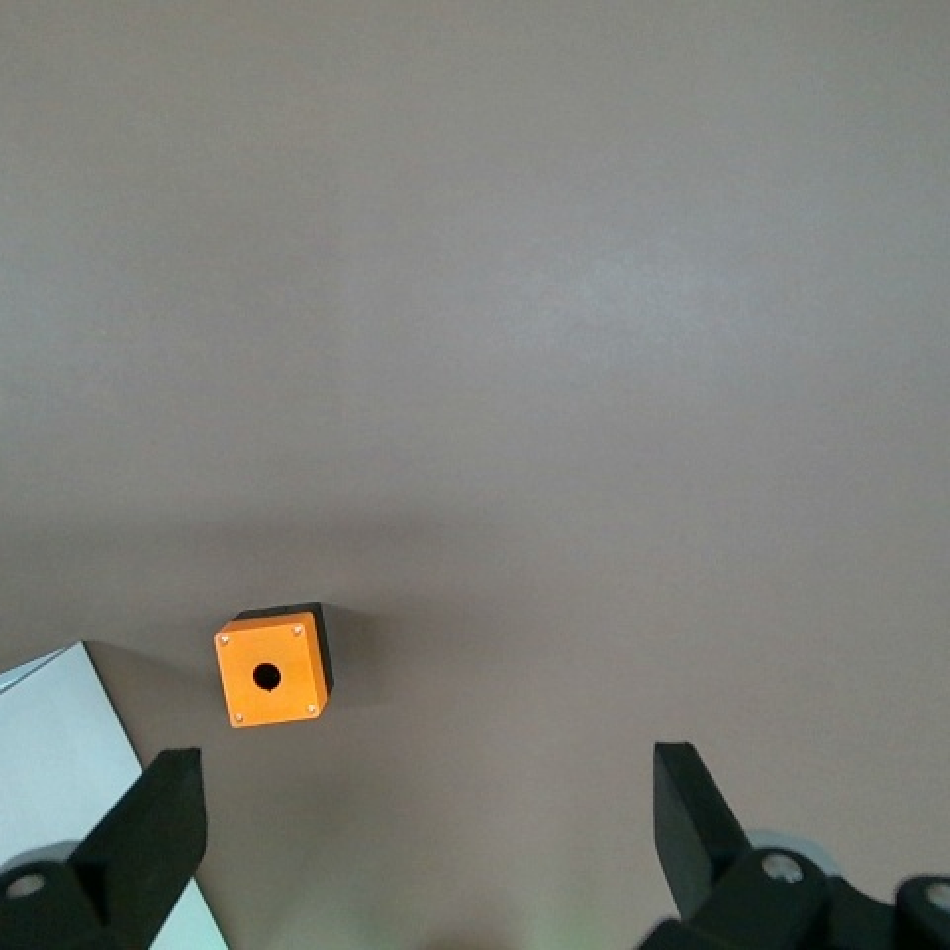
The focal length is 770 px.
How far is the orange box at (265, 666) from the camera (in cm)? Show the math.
Real size ~ 8.1 cm
Opposite edges: (221, 674), (326, 657)
Size in pixels = sqrt((326 - 221)**2 + (674 - 657)**2) = 106 px
Distance = focal length * real size / size in pixels = 770 * 8.1 / 106 = 58.8 cm
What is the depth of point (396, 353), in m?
0.624
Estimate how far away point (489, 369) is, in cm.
62.4
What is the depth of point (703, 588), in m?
0.644
